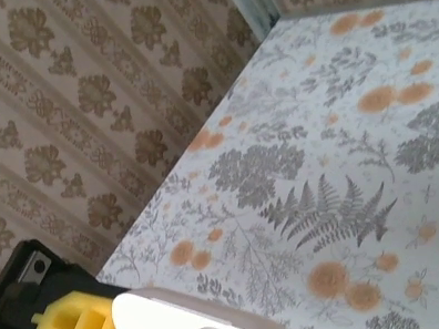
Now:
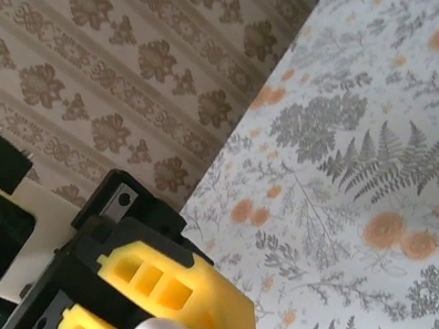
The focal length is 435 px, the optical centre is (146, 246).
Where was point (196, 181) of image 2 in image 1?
[131, 219]
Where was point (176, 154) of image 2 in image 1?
[111, 190]
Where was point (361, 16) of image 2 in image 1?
[294, 73]
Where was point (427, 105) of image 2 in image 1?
[361, 162]
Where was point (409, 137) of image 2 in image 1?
[346, 191]
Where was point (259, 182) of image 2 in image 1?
[200, 224]
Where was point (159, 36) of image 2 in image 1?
[99, 70]
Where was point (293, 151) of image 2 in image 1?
[233, 195]
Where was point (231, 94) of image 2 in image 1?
[167, 135]
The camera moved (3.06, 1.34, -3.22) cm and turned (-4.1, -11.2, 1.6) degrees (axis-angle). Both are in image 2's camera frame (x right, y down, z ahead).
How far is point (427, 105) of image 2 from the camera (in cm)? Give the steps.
In image 1: (361, 162)
Lens distortion: too large to triangulate
Estimated depth ≈ 45.1 cm
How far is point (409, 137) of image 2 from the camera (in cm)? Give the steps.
In image 1: (346, 191)
Lens distortion: small
Without the rotation = (346, 191) rotated by (4.1, 11.2, -1.6) degrees = (462, 143)
Shift in x = 462 - 409 = 53 px
Pixels from centre = 462 - 146 = 316 px
Depth = (focal length × move right - pixels from centre × move ahead) / shift = (435 × 3.06 - 316 × (-3.22)) / 53 = (1331.1 - (-1017.52)) / 53 = 2348.62 / 53 = 44.3 cm
